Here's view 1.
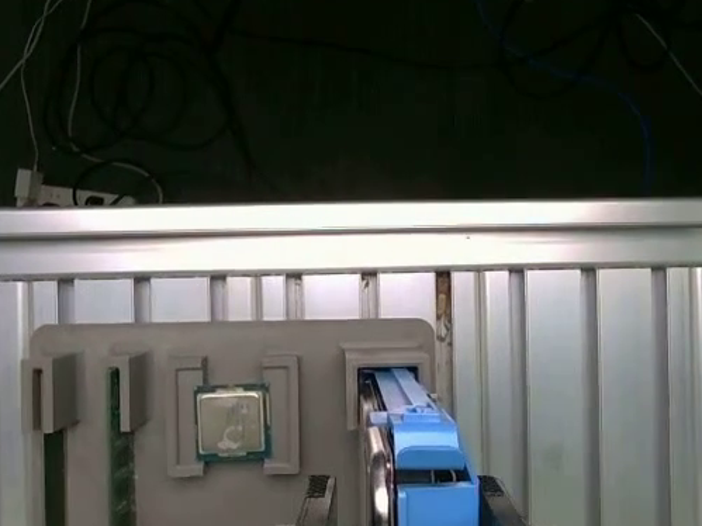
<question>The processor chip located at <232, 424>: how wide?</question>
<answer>36 millimetres.</answer>
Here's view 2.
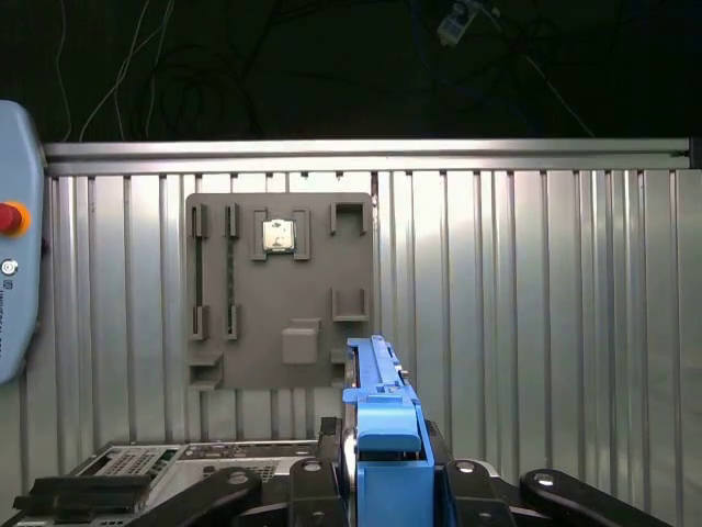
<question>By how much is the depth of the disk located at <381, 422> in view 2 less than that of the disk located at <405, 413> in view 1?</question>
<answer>39 millimetres.</answer>
